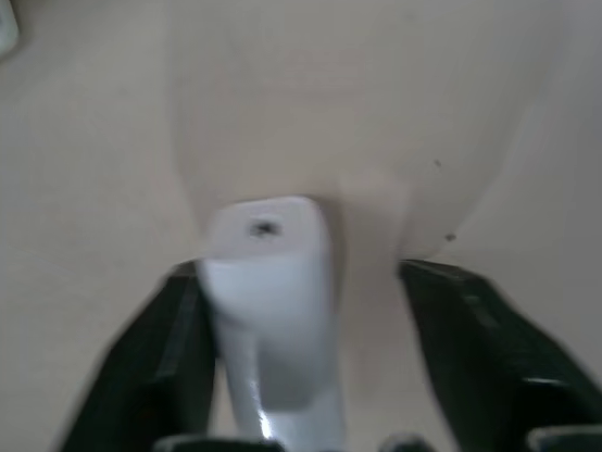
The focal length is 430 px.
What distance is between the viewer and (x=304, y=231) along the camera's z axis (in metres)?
0.09

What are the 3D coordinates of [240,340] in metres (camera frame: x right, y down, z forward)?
(-0.012, 0.022, 0.083)

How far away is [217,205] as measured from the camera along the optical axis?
115mm

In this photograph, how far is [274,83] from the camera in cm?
10.3

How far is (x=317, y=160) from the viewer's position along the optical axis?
111 mm

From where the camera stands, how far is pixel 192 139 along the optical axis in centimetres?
10.8

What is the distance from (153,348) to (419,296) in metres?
0.06

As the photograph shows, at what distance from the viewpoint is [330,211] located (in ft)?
0.38

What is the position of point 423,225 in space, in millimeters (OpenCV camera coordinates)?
(33, 0, 117)

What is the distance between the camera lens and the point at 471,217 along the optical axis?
0.12 meters

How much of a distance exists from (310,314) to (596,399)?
4.6 cm

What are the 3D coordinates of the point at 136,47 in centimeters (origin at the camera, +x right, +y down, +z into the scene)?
(-3.8, -4.2, 9.8)

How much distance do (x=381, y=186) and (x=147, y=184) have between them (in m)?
0.06

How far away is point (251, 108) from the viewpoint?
10.5 centimetres

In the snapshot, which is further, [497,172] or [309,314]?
[497,172]

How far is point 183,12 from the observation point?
0.312 feet

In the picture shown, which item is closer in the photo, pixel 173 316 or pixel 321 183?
pixel 173 316

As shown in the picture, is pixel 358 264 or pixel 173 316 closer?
pixel 173 316

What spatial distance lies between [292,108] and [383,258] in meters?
0.05

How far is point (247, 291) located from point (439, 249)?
0.06m
